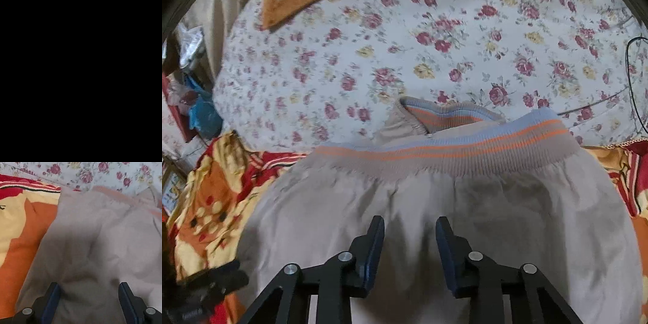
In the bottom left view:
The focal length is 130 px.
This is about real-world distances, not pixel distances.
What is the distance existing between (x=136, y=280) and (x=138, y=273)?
0.038 feet

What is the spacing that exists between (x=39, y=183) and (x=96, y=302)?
0.282 meters

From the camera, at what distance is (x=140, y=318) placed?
0.065 m

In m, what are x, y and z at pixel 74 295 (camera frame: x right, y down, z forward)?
(-0.007, 0.048, 0.114)

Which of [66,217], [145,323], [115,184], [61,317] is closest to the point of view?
[145,323]

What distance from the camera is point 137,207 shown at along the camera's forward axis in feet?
0.685

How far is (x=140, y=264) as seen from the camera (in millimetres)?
140

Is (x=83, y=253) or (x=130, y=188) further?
(x=130, y=188)

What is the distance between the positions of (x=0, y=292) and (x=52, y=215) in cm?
15.0

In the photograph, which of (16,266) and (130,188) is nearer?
(16,266)

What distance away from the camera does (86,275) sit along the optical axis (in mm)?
125

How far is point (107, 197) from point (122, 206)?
1.18 inches

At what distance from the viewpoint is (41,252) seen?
0.133 metres

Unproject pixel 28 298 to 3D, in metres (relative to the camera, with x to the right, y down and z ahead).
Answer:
(-0.049, 0.050, 0.109)

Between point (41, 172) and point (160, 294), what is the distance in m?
0.319

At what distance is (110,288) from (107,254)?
1.49 inches

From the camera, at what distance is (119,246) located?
149 millimetres

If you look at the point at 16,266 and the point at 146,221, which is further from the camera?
the point at 146,221

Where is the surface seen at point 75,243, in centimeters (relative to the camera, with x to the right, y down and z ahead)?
(-0.6, 0.1, 14.3)

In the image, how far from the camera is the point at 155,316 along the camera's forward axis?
6.3 centimetres

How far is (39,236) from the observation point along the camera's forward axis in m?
0.175

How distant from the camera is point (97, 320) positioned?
103 mm

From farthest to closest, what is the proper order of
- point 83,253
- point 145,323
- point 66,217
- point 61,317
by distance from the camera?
point 66,217, point 83,253, point 61,317, point 145,323
